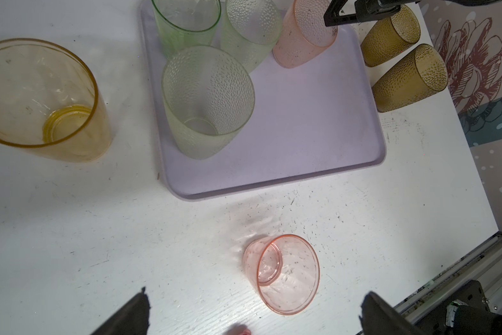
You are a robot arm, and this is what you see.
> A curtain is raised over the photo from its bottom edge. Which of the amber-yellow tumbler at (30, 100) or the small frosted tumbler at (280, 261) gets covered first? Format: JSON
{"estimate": "the small frosted tumbler"}
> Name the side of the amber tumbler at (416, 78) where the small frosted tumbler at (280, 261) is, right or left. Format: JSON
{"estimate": "left"}
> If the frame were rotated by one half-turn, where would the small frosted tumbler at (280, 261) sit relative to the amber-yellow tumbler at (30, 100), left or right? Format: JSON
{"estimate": "left"}
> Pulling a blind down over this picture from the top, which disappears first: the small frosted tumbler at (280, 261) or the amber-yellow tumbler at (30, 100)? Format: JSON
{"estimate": "the amber-yellow tumbler"}
